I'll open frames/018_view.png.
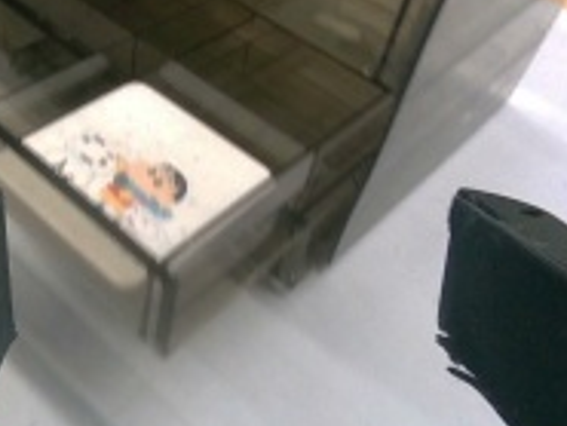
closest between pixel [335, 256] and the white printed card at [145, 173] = white printed card at [145, 173]
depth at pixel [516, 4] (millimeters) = 207
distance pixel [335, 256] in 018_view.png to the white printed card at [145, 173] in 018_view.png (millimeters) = 74
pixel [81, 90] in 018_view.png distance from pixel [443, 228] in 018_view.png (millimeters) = 136
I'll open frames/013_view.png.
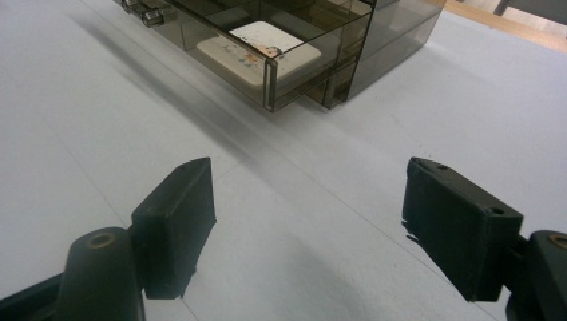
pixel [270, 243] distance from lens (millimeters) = 149
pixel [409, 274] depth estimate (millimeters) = 144
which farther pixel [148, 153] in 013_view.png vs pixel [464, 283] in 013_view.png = pixel [148, 153] in 013_view.png
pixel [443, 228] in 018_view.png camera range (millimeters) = 249
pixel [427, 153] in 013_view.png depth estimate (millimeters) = 196
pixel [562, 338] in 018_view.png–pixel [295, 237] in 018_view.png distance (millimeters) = 112
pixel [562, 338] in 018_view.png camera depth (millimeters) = 82
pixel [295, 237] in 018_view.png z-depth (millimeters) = 191
